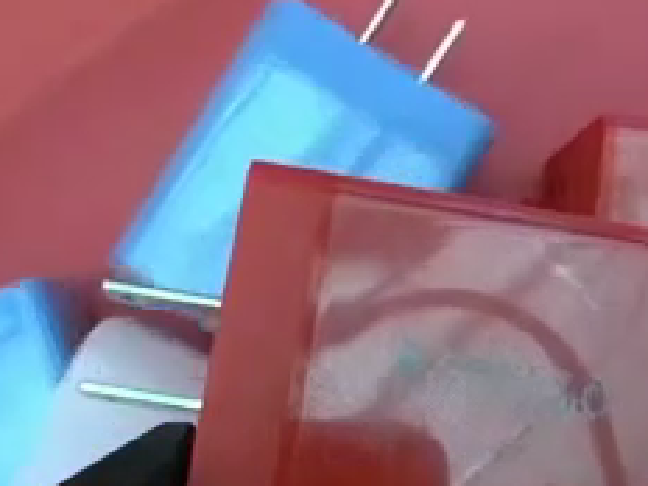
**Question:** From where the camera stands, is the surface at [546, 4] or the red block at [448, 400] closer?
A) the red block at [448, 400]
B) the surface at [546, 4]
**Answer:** A)

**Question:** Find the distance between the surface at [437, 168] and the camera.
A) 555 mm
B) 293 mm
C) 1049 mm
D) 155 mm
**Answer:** D)

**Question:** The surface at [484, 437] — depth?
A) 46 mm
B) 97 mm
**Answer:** B)

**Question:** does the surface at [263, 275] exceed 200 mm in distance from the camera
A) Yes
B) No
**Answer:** B)

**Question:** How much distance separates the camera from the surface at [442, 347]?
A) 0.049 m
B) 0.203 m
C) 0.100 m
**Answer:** C)

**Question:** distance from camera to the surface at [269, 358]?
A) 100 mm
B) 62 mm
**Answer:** A)

